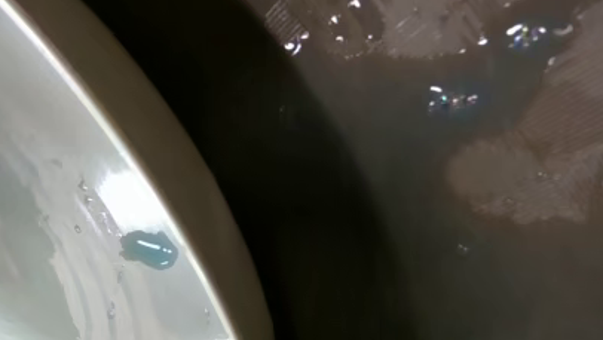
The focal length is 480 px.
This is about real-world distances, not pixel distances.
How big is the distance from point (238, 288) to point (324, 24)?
0.042m

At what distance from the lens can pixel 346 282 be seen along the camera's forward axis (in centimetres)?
8.0

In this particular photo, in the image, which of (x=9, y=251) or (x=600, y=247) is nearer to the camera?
(x=600, y=247)

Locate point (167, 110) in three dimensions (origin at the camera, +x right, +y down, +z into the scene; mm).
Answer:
(-21, -9, 76)

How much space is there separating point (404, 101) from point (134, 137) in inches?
1.49

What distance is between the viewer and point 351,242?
0.250 feet

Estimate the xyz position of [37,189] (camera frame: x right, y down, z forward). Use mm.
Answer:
(-55, 4, 97)

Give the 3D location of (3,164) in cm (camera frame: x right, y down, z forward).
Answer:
(-6.3, -0.1, 9.8)

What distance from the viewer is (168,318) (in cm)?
9.8

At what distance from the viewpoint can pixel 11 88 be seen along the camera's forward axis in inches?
3.32

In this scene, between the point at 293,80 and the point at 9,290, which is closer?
the point at 293,80

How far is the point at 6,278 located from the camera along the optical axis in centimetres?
12.1

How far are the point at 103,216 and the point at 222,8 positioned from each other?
0.048 metres

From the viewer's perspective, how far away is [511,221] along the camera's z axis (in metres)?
0.065

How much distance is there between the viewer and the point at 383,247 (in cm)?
7.4

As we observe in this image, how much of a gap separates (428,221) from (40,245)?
8.7 centimetres

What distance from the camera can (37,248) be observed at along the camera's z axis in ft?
0.353

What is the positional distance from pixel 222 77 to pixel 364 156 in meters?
0.024

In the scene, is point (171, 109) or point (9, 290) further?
point (9, 290)

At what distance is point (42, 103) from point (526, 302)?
0.276ft

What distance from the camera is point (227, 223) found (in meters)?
0.078
